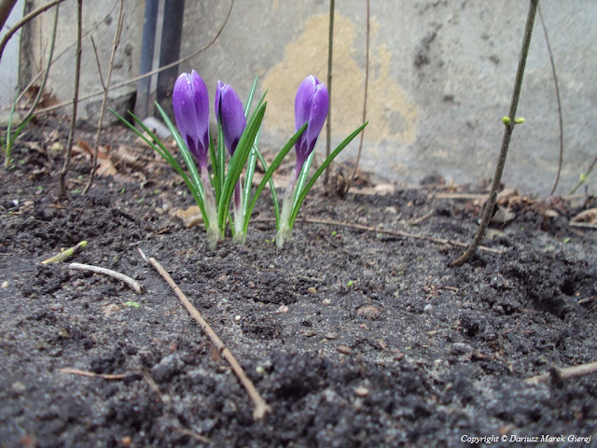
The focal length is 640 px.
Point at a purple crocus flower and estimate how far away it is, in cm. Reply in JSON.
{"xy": [311, 114], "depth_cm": 29.4}
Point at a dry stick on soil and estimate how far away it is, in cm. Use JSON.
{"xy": [398, 234], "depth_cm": 34.9}
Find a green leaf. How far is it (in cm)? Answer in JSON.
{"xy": [269, 177], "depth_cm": 29.6}
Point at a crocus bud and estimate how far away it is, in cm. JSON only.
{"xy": [192, 114], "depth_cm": 28.3}
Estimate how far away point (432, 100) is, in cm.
47.2
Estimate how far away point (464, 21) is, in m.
0.448
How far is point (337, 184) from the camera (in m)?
0.415
